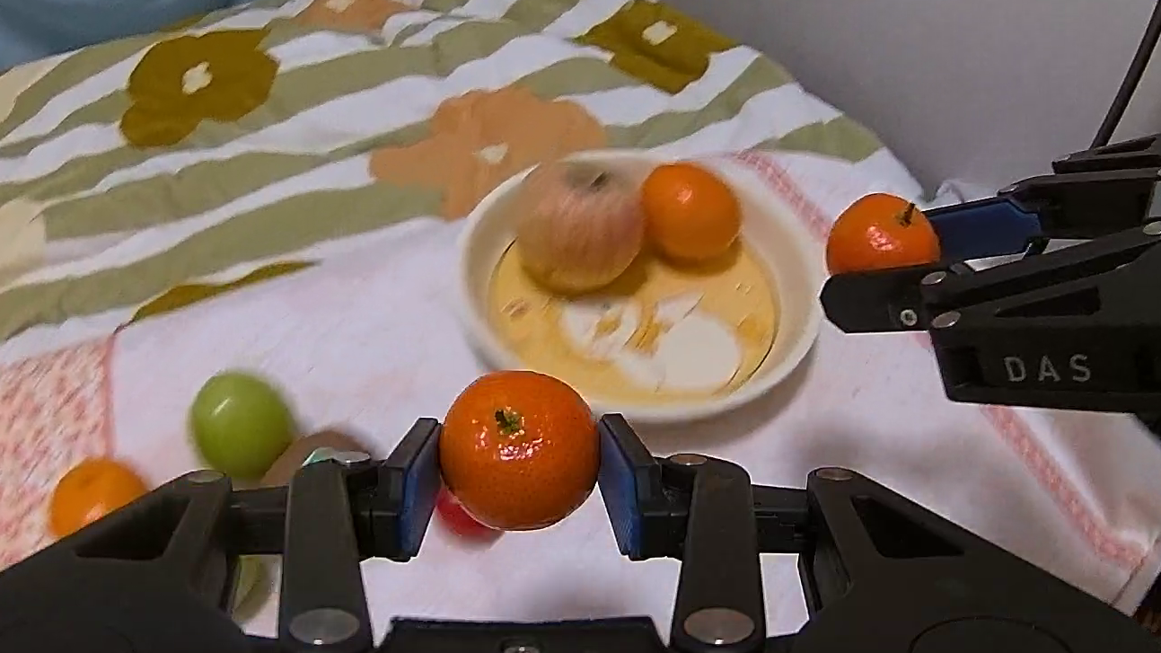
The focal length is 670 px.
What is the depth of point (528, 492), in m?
0.13
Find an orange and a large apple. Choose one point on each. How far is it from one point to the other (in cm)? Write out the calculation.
Orange: at (521, 442), depth ≈ 13.5 cm
Large apple: at (241, 421), depth ≈ 27.1 cm
Difference in the image plane ≈ 12.5 cm
Depth difference = 27.1 - 13.5 = 13.6 cm
Total distance = sqrt(difference in the image plane^2 + depth difference^2) = sqrt(12.5^2 + 13.6^2) = 18.5 cm
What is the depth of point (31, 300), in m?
0.63
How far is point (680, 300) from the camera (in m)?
0.37
